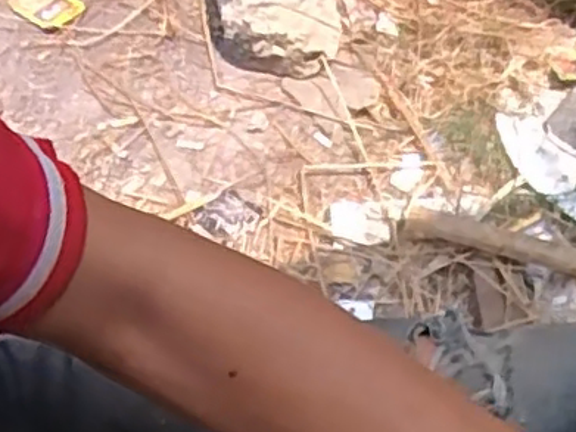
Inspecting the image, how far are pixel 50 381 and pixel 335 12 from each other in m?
0.738

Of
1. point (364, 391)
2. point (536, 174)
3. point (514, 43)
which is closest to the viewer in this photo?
point (364, 391)

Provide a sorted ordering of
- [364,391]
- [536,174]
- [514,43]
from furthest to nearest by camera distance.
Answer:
1. [514,43]
2. [536,174]
3. [364,391]

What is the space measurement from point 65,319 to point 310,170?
2.418ft

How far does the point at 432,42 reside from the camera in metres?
1.164

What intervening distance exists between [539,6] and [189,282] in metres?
0.973

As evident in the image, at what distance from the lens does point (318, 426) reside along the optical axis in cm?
34.5

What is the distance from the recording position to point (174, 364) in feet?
1.174

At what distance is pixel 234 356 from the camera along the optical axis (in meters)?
0.349

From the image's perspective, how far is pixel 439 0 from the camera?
120.5 cm

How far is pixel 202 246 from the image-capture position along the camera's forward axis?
1.218 ft

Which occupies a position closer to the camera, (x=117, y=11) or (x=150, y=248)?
(x=150, y=248)

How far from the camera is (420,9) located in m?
1.197

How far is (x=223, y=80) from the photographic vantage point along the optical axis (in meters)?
1.156

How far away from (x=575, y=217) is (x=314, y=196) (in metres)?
0.316

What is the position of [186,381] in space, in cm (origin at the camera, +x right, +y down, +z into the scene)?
(-4.3, 6.9, 35.9)

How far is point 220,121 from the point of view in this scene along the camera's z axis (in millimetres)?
1119

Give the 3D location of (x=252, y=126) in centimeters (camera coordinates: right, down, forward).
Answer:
(-4.7, -11.8, 110.8)

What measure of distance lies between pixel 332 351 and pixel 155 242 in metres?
0.087

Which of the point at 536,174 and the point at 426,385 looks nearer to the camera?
the point at 426,385

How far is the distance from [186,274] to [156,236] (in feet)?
0.071

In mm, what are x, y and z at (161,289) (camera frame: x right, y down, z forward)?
(-52, 30, 348)

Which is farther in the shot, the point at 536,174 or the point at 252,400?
the point at 536,174
